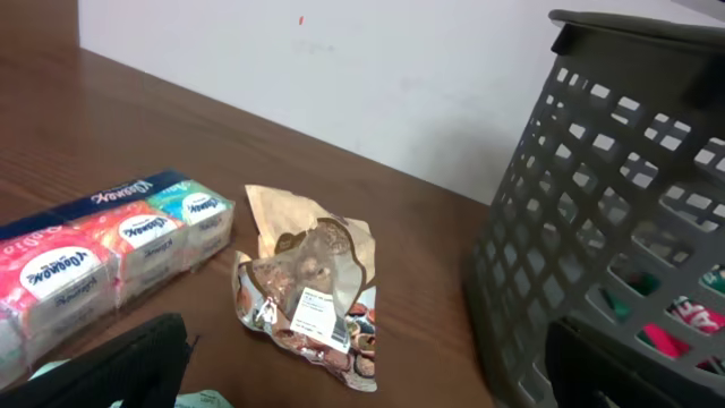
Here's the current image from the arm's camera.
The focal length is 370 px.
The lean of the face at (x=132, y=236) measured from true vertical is 84°.
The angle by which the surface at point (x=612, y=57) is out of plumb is 16°.
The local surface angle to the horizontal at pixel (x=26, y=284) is 10°.
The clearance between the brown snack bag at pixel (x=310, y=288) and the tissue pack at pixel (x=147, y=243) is 3.8 centimeters.
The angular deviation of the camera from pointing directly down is 60°.
